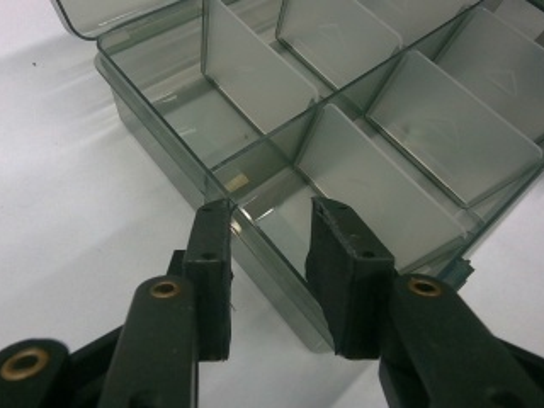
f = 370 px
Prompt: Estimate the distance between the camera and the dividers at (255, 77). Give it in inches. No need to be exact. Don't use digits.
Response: six inches

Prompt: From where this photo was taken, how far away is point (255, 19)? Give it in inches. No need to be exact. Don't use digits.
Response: seven inches

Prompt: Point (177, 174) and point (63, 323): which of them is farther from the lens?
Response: point (177, 174)

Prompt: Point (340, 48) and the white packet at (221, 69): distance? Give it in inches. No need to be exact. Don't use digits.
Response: no white packet visible

